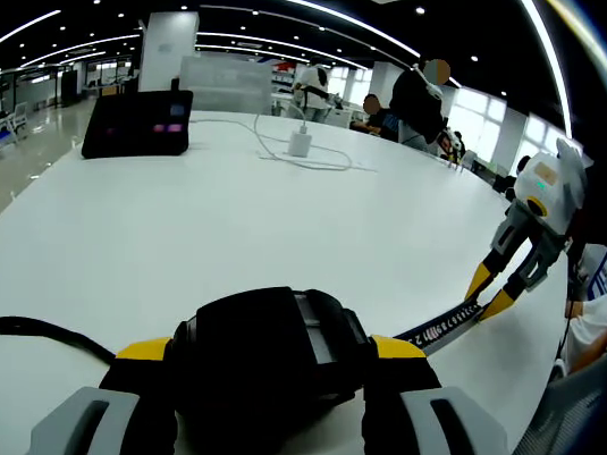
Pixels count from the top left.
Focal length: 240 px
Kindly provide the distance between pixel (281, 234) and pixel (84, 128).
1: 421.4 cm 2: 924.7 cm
1
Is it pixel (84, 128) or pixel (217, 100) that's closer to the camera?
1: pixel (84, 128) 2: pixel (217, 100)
2
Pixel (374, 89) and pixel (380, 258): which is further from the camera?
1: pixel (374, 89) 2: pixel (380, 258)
1
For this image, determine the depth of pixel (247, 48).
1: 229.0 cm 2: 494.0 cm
2
